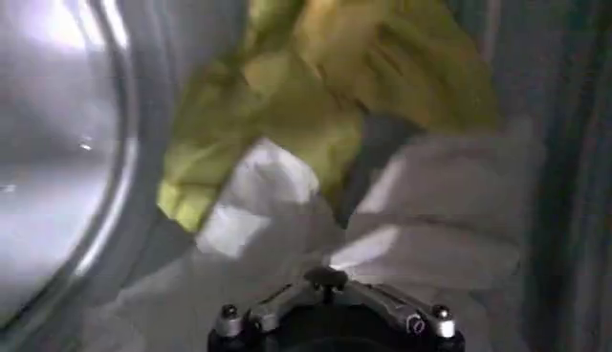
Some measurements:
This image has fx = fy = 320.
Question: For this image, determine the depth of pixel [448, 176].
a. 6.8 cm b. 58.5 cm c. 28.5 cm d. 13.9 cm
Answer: c. 28.5 cm

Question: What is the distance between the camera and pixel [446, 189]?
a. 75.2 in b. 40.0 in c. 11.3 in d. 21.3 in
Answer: c. 11.3 in

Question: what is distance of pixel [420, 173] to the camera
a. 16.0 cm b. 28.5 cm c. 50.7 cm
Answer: b. 28.5 cm

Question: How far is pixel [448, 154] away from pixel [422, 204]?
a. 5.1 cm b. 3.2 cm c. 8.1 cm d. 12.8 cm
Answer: a. 5.1 cm

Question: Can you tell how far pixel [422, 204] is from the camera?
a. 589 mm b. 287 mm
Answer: b. 287 mm

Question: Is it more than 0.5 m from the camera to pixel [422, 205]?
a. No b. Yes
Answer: a. No

